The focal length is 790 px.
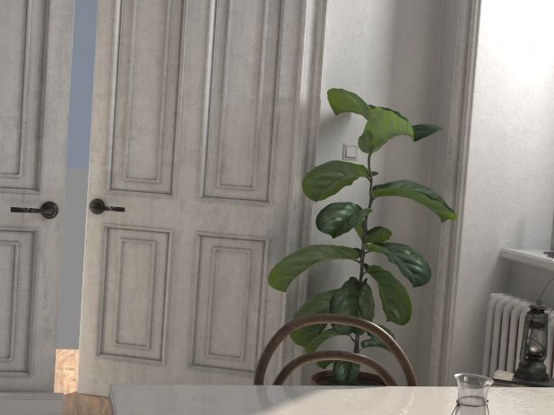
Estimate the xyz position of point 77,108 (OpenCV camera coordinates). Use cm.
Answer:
(-1106, -553, 4340)

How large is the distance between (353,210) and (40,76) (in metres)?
1.54

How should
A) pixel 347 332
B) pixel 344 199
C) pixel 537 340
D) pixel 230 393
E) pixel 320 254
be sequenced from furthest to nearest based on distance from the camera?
pixel 344 199 > pixel 320 254 > pixel 347 332 > pixel 537 340 > pixel 230 393

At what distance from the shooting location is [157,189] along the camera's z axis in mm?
3992

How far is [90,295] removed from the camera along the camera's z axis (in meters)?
4.05

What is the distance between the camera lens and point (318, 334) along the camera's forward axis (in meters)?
3.92

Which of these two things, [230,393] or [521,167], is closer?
[230,393]

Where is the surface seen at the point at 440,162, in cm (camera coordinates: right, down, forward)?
(79, -22, 395)

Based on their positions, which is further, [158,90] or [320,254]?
[158,90]

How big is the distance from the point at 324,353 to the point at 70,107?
43.4 m

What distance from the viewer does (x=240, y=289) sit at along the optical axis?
13.0 ft

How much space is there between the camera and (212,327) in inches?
157

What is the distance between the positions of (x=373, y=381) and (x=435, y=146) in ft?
3.90

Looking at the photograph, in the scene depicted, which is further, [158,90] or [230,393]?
[158,90]

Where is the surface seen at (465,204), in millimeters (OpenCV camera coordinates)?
(859, -13, 3713)

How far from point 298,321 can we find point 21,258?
81.1 inches

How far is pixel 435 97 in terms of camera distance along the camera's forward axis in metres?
4.03

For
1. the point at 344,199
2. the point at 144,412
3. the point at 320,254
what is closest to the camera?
the point at 144,412

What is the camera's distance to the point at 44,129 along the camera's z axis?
140 inches

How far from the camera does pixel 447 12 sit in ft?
13.0

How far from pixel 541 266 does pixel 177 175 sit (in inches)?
68.4

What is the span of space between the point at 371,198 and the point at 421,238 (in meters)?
0.62

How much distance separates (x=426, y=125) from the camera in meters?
3.31
